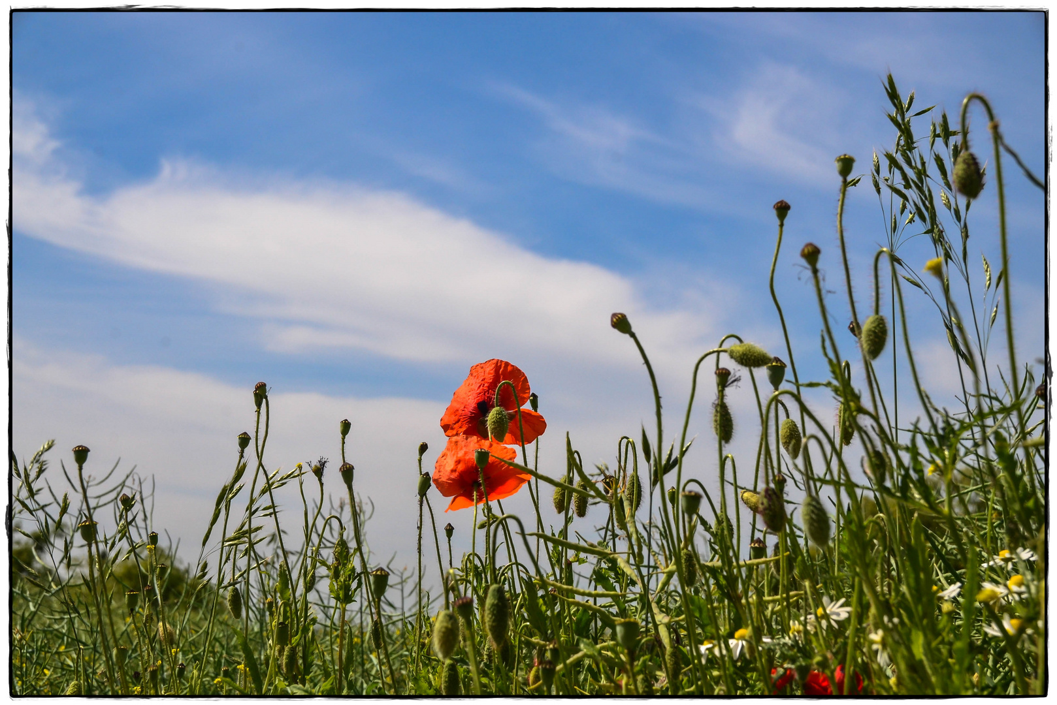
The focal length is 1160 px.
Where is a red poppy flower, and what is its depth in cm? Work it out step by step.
Pixel: (485, 399)
Edges: (448, 405), (542, 416)
Size in pixels = √((542 - 448)² + (416 - 405)²) = 95 px
True size ≈ 5.4 cm
Depth = focal length × true size / size in pixels = 1160 × 5.4 / 95 = 65.9 cm
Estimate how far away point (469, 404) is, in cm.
65.8
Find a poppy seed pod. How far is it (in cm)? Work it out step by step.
Pixel: (497, 615)
Edges: (496, 585), (497, 649)
Size in pixels = √((497 - 496)² + (649 - 585)²) = 64 px
True size ≈ 2.3 cm
Depth = focal length × true size / size in pixels = 1160 × 2.3 / 64 = 41.7 cm
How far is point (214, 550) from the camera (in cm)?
57.9
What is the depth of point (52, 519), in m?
0.56
